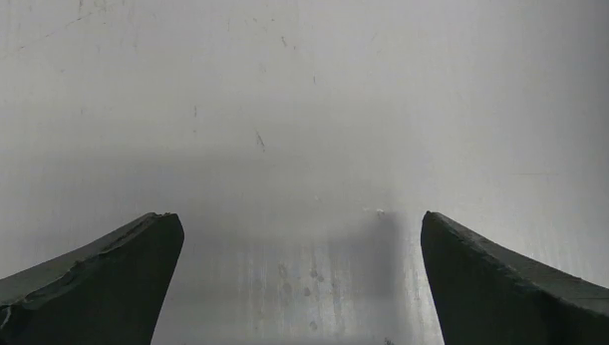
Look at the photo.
The spot at pixel column 534, row 136 is how far from the camera?
1: 17.8 centimetres
2: 29.2 centimetres
1

What is the distance between the spot at pixel column 575, row 165 and the spot at pixel column 72, row 259, measured point to point?
1: 72.7 centimetres
2: 36.3 centimetres
3: 18.1 centimetres
4: 9.1 centimetres
3

What's the camera depth reading for the spot at pixel column 312, row 344?
1: 9.2 centimetres
2: 15.3 centimetres
2

